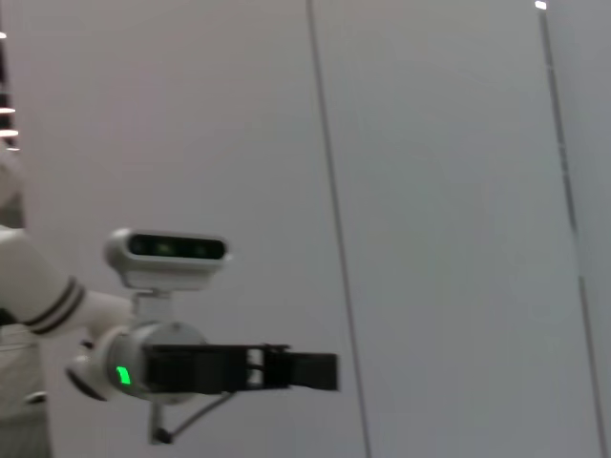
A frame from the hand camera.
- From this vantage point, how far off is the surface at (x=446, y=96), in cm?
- 96.1 centimetres
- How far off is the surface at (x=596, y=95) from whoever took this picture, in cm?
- 95.5 centimetres
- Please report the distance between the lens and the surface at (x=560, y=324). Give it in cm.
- 102.3 centimetres
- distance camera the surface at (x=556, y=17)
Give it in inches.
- 38.8 inches
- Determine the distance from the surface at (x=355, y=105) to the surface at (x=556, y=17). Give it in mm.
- 384 millimetres
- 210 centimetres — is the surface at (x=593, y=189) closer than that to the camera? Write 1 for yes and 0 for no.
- 1
